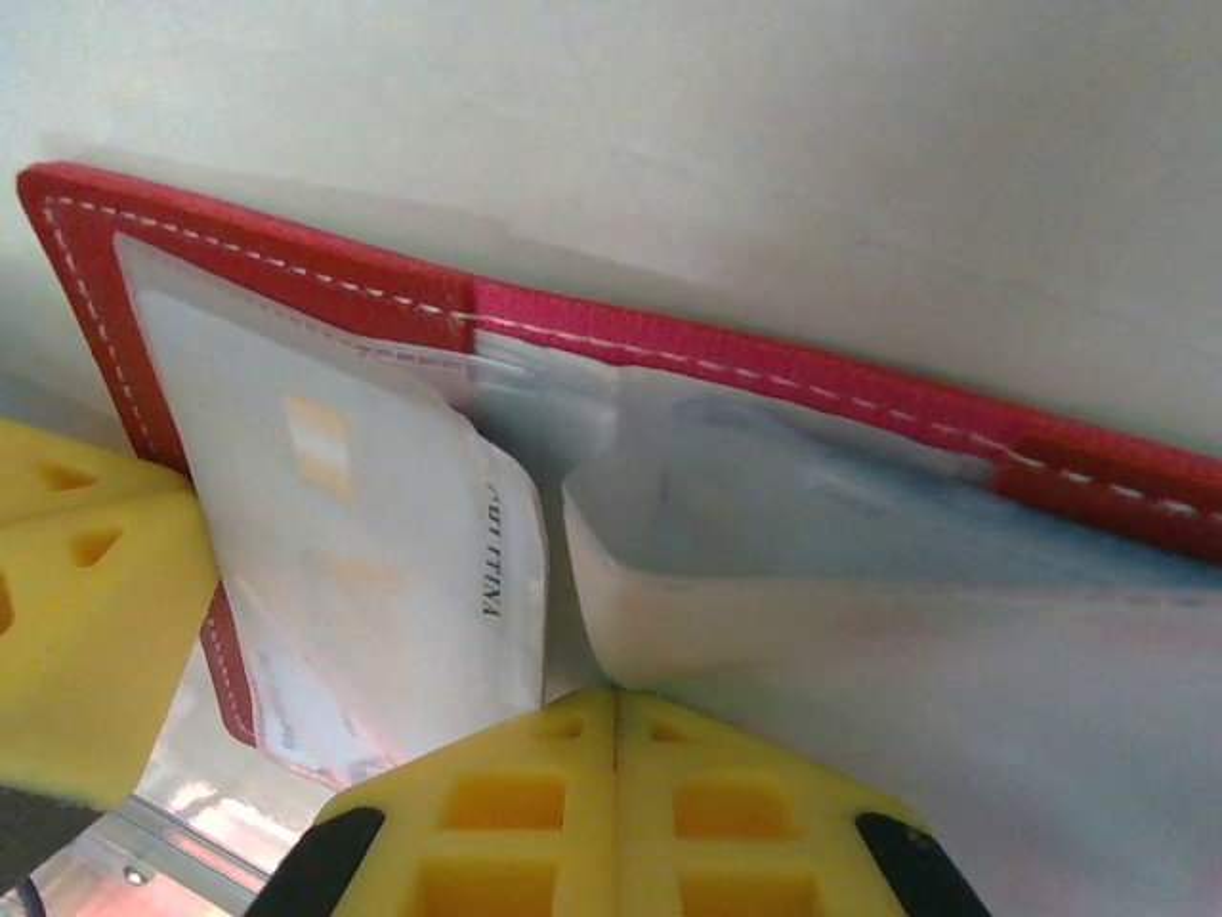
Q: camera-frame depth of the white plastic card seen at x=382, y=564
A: Its depth is about 8.8 cm.
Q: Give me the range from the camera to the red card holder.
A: It's 5.1 cm away.
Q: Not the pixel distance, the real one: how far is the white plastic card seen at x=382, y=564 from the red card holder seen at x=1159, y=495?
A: Straight line: 7.5 cm.
